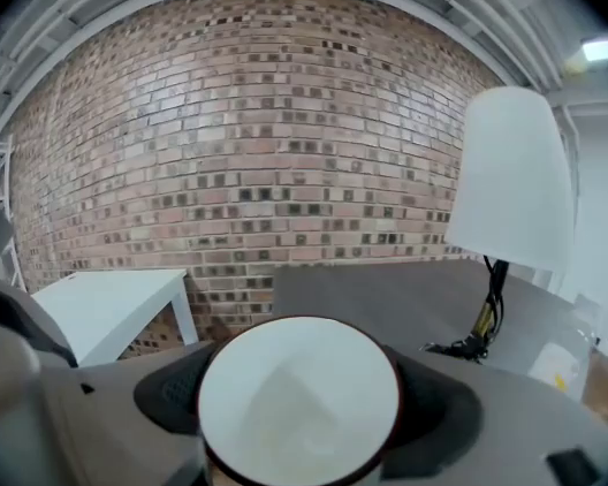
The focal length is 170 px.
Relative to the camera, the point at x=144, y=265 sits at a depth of 60.7 cm.
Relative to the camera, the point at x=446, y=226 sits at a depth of 79.4 cm.
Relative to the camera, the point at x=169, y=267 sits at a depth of 63.0 cm.
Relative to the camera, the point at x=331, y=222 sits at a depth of 70.2 cm.
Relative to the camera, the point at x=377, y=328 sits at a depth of 32.1 cm.
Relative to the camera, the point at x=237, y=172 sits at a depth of 61.1 cm.
